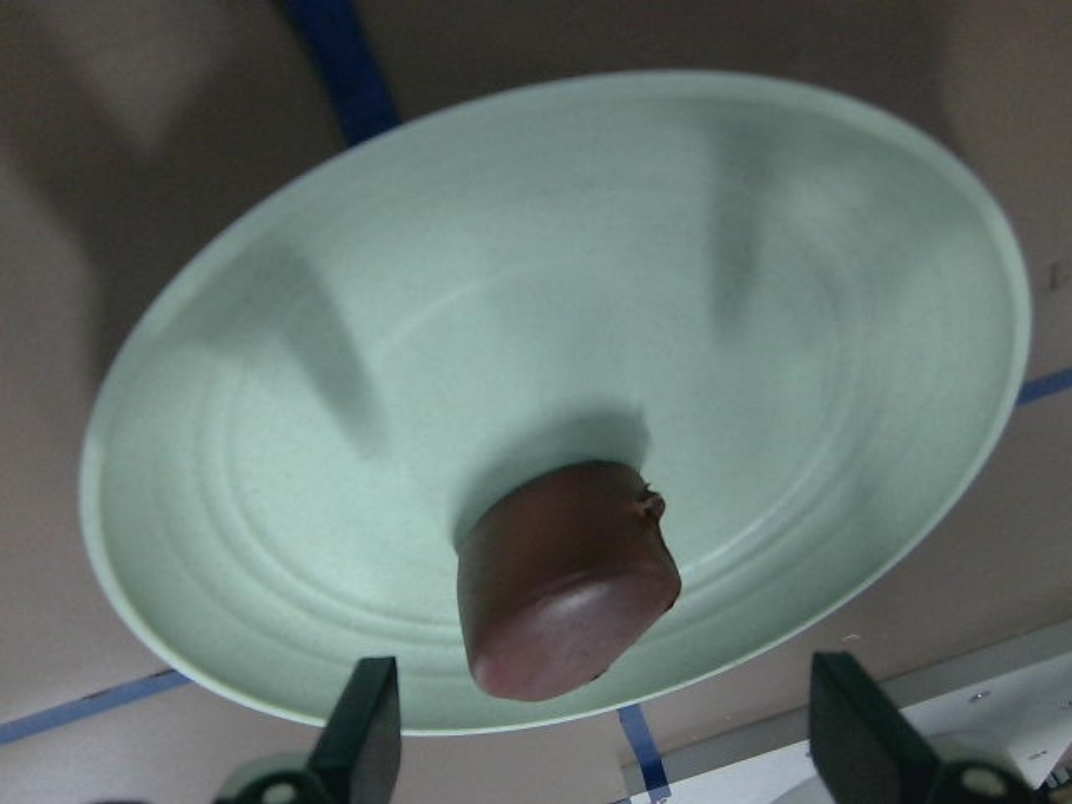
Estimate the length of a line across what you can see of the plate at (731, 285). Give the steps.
Physical size ≈ 17.7 cm
Opposite edges: (87, 544), (1020, 260)
Apparent size = √((1020 − 87)² + (544 − 260)²) = 975 px
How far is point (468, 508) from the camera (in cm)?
19.3
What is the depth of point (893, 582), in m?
0.286
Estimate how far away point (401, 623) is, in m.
0.219
